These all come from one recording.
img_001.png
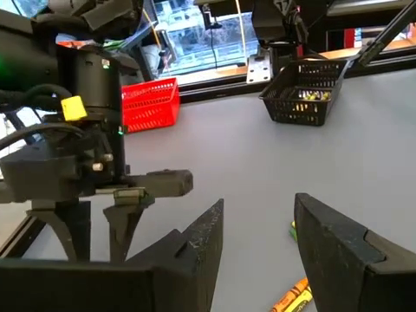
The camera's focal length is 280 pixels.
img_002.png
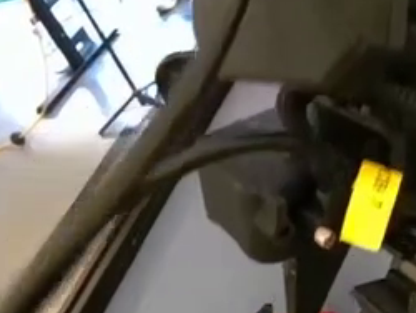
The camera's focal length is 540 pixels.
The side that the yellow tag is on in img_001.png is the left.
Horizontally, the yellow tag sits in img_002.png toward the right.
